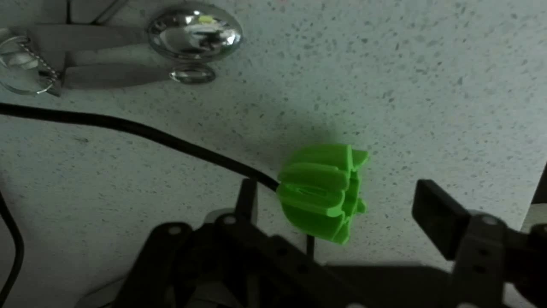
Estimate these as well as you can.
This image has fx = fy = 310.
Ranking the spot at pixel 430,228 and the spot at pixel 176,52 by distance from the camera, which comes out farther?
the spot at pixel 176,52
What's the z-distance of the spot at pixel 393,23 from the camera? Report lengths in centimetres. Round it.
16 centimetres
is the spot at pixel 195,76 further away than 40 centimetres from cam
no
